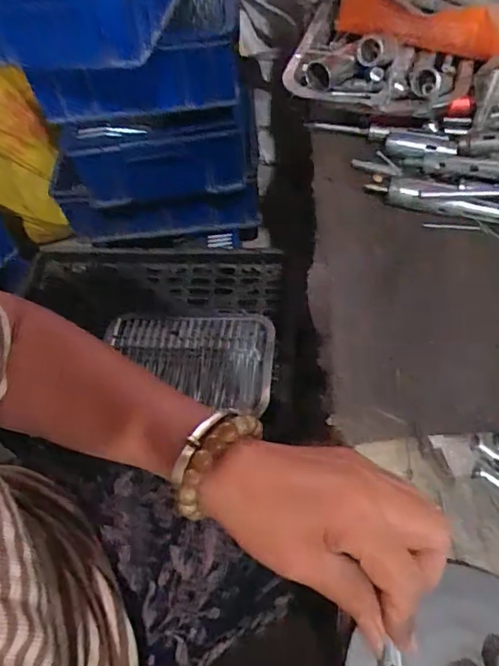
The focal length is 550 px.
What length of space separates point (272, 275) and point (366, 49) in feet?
1.426

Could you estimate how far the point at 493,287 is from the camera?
46.5 cm

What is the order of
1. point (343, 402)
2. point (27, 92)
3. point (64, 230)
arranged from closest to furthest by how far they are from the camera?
point (343, 402) → point (27, 92) → point (64, 230)

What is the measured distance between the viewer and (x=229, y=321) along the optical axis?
832 millimetres

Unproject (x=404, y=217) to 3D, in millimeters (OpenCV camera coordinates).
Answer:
(144, -107, 499)

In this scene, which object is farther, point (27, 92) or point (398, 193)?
point (27, 92)

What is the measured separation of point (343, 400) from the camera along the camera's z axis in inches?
15.93

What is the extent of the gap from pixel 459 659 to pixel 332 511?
109 mm

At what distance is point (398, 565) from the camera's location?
0.280 meters

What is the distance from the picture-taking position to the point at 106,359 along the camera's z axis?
393 mm

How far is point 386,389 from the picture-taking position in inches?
16.18

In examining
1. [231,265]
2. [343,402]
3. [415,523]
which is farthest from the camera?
[231,265]

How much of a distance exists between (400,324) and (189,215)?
746 millimetres

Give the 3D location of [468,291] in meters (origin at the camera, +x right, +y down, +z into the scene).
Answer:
(0.187, -0.036, 0.465)

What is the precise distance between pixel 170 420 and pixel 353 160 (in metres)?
0.334

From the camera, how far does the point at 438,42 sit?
0.510 metres

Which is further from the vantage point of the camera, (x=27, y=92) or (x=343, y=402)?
(x=27, y=92)

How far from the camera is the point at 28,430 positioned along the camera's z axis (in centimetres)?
40.7

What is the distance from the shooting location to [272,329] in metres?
0.817

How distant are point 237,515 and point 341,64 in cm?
44.6

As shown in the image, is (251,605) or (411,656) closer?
(411,656)

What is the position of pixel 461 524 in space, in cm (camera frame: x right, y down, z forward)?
(13.4, 12.1, 35.2)

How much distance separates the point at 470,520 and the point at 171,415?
202 millimetres
